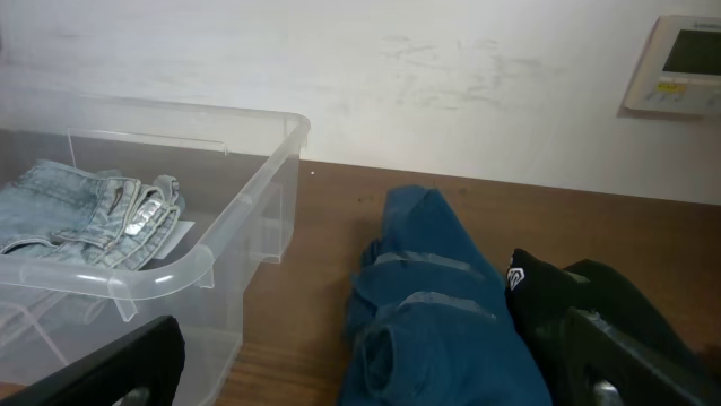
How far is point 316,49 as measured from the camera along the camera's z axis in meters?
0.554

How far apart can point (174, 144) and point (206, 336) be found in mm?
279

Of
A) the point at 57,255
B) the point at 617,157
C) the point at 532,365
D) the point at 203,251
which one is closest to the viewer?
the point at 203,251

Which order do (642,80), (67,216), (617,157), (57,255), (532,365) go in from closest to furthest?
(532,365) < (57,255) < (67,216) < (642,80) < (617,157)

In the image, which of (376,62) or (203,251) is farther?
(376,62)

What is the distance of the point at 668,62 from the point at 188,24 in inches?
27.43

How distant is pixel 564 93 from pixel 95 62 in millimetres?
750

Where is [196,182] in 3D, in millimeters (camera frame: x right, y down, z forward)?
(-200, -25, 443)

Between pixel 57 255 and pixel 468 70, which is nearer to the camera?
pixel 57 255

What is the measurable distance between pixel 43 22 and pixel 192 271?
666mm

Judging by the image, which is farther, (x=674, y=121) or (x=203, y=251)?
(x=674, y=121)

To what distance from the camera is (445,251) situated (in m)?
0.323

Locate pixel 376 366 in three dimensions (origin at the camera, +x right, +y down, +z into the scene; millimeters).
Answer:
(9, 91, 205)

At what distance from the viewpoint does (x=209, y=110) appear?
40.2 cm

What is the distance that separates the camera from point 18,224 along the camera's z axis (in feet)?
1.110

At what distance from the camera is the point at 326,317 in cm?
33.4

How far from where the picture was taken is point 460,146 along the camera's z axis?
0.603 metres

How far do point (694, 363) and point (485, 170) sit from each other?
15.49 inches

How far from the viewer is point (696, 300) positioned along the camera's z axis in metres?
0.394

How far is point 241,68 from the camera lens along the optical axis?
22.79 inches

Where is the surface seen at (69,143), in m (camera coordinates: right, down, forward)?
(-0.349, -0.072, 0.431)

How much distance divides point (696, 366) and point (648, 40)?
0.445 metres

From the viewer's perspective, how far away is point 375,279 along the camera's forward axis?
0.287 metres
